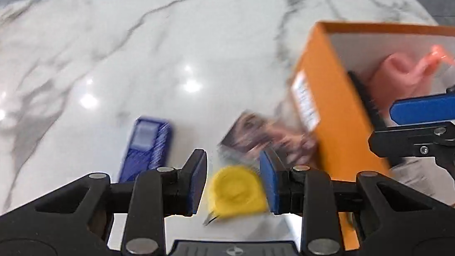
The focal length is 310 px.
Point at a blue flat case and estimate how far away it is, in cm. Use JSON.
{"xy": [146, 144], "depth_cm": 29.9}
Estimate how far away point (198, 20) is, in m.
0.446
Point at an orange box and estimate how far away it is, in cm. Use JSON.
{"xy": [336, 104], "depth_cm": 26.0}
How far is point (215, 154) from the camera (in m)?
0.317
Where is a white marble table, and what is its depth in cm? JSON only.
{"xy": [108, 54], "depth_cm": 38.6}
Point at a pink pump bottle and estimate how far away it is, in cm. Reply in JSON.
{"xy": [436, 57], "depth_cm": 32.0}
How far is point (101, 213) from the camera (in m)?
0.076
